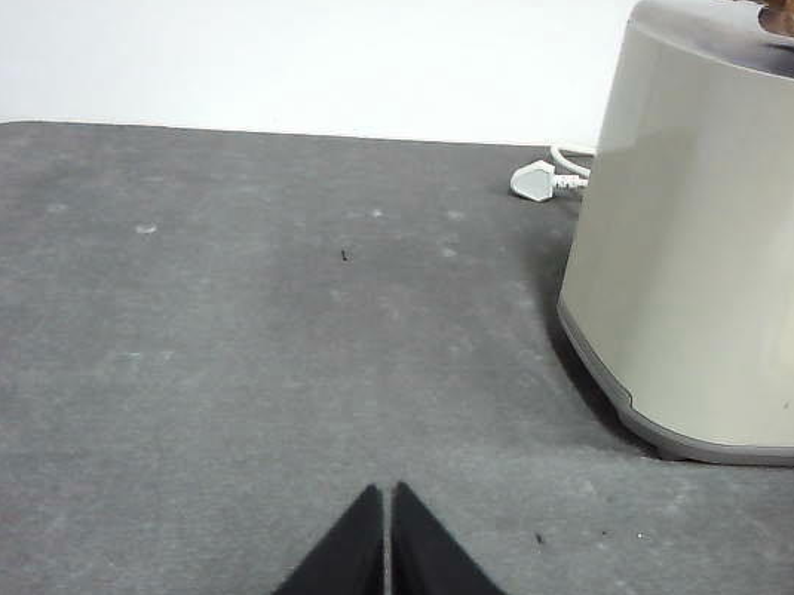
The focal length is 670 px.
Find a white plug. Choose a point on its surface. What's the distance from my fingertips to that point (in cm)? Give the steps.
Where the fingertips would meet: pixel (393, 502), depth ~ 12.3 cm
White plug: pixel (536, 183), depth ~ 59.2 cm
Forward = object depth - fingertip depth = 59.2 - 12.3 = 46.9 cm
Right of the fingertips ~ 12.9 cm
Down from the fingertips ~ -16.8 cm
Distance = sqrt(forward**2 + right**2 + down**2) = sqrt(46.9**2 + 12.9**2 + (-16.8)**2) = 51.5 cm
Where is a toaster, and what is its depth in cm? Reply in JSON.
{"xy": [705, 301], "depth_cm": 27.0}
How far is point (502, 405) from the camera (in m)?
0.347
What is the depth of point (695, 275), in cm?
27.0
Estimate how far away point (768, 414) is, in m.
0.288
